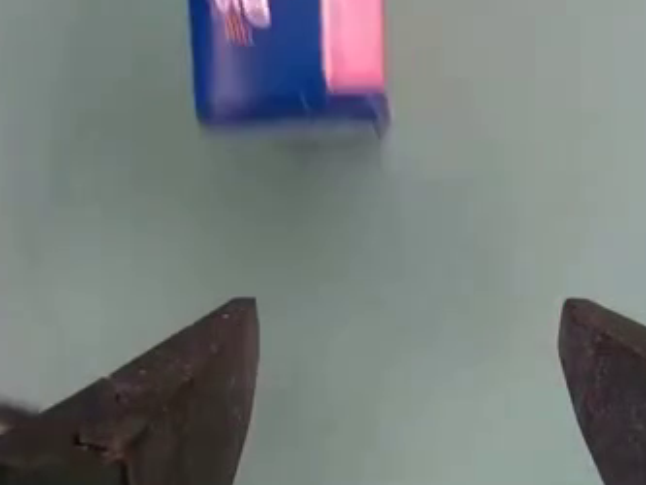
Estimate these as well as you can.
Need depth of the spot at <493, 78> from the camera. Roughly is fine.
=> 10 in
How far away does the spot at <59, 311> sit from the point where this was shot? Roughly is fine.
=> 11 in
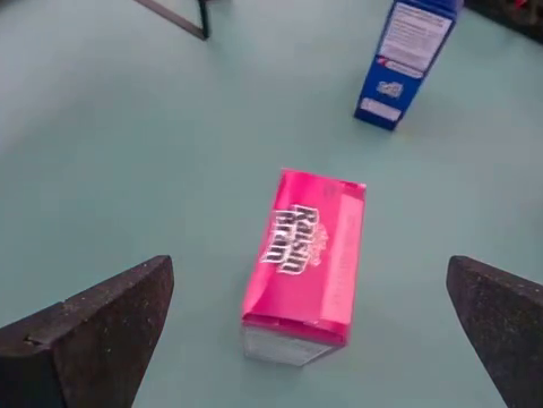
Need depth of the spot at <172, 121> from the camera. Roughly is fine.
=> 13 in
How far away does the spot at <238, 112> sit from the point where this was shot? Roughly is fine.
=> 13 in
